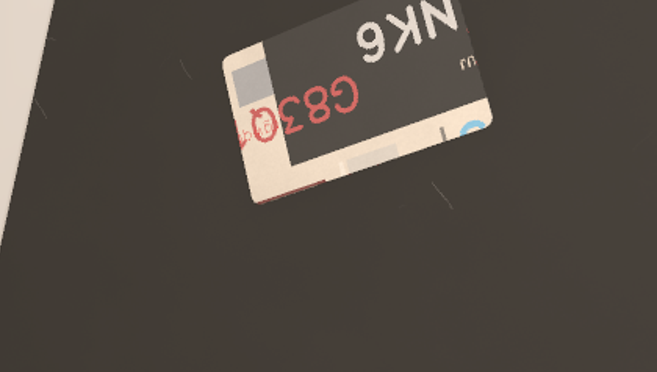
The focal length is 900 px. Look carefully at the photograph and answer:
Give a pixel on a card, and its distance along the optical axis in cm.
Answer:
[357, 88], 29.0 cm

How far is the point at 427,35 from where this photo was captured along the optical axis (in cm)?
28.1

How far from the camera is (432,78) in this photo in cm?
27.9

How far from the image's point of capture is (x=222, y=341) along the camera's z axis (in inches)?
11.99

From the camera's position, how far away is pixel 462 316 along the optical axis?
0.885ft

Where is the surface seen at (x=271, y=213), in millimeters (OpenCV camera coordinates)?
(-19, 9, 301)

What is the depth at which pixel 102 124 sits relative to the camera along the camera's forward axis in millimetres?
335

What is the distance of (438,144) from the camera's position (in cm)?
27.8

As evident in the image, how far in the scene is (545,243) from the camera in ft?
0.856

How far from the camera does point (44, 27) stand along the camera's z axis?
0.355 metres
